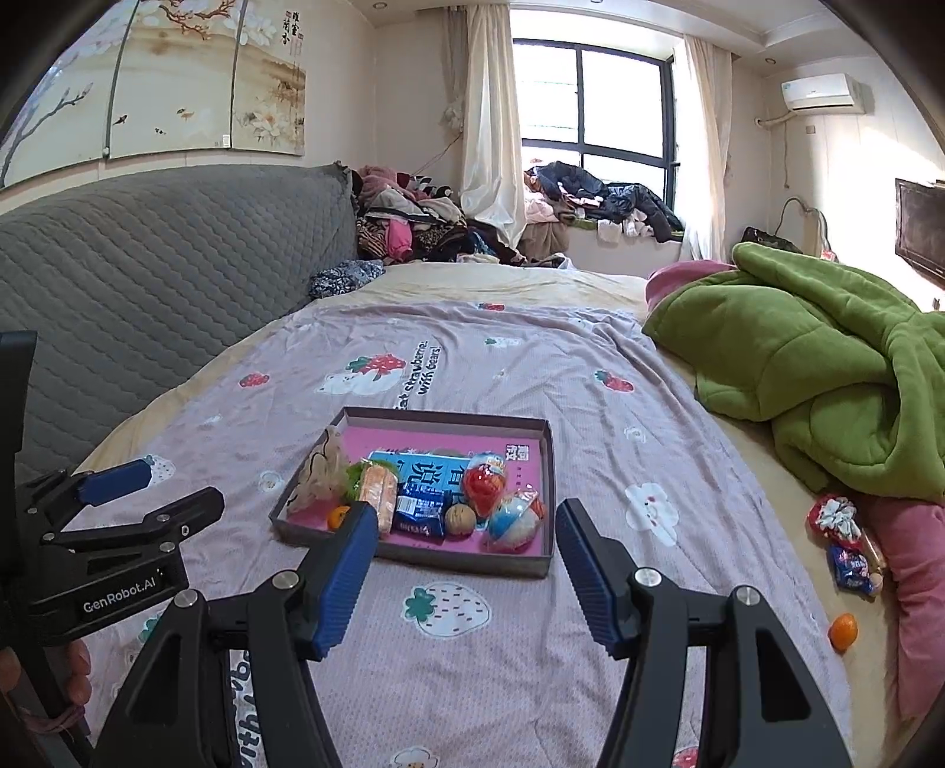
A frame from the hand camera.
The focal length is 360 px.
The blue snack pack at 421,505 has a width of 2.0 inches.
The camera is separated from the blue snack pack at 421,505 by 14.4 inches.
